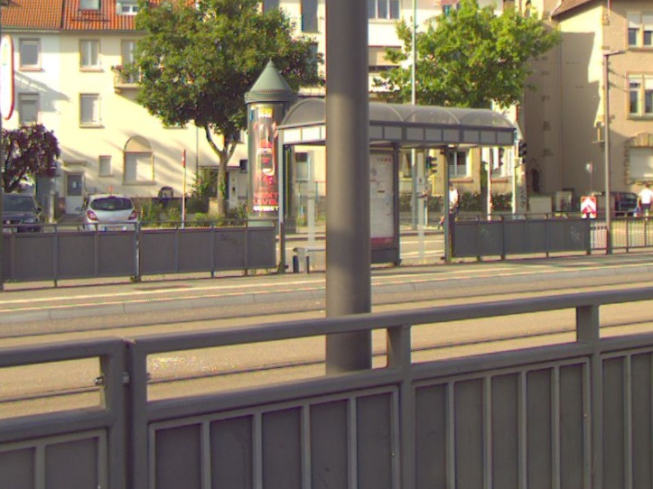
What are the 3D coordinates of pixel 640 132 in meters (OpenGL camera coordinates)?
(18.23, 6.49, -54.82)

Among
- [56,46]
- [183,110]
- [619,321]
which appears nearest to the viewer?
[619,321]

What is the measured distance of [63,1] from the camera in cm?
4785

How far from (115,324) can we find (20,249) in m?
3.96

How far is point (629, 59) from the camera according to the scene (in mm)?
54505

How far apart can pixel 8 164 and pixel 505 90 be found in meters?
24.5

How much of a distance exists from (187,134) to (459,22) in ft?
54.7

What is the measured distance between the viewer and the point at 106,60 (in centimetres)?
4678

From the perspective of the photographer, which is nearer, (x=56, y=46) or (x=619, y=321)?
(x=619, y=321)

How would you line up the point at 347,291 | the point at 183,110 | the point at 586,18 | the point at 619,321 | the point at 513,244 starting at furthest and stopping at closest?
the point at 586,18
the point at 183,110
the point at 513,244
the point at 347,291
the point at 619,321

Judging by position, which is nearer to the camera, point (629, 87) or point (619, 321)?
point (619, 321)

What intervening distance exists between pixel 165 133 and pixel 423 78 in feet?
46.6

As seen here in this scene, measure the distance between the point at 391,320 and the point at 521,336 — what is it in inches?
63.7

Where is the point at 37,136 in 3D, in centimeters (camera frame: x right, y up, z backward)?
(-1382, 490, -4092)

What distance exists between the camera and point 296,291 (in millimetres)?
12993

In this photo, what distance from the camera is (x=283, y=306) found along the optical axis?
11.7m

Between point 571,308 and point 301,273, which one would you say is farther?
point 301,273

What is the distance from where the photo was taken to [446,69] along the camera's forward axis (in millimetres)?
39036

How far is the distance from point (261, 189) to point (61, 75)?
23753 mm

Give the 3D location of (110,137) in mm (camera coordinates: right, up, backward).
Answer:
(-11892, 5624, -47593)

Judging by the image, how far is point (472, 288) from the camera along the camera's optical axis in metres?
13.9

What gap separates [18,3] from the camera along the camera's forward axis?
46.9 m

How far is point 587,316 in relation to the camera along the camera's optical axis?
1095 centimetres
